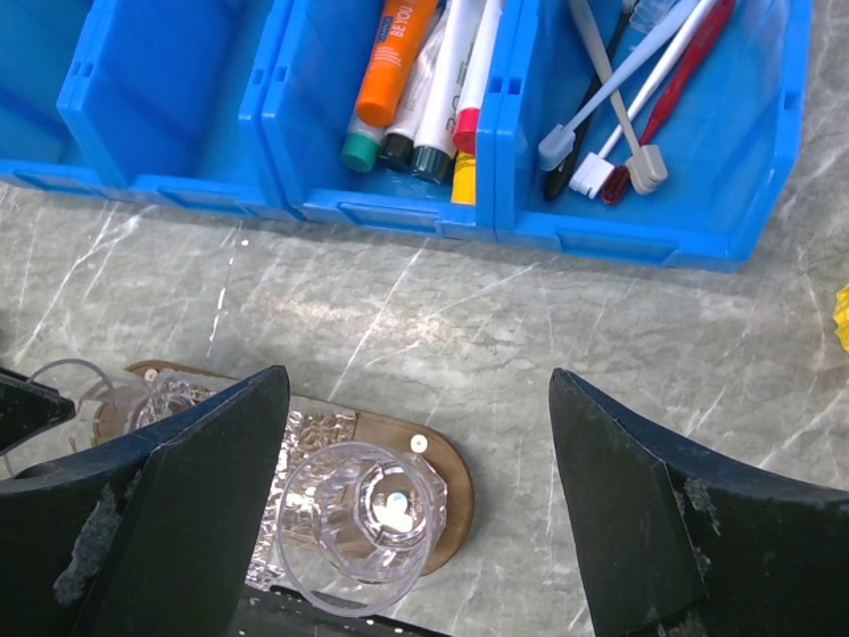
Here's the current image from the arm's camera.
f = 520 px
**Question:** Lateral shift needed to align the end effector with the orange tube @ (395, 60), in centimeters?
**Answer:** Maybe 2.6 cm to the left.

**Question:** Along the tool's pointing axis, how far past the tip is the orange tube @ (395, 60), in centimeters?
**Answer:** Approximately 31.6 cm.

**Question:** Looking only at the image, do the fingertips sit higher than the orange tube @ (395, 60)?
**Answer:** No.

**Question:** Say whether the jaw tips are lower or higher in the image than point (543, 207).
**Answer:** The jaw tips are lower in the image.

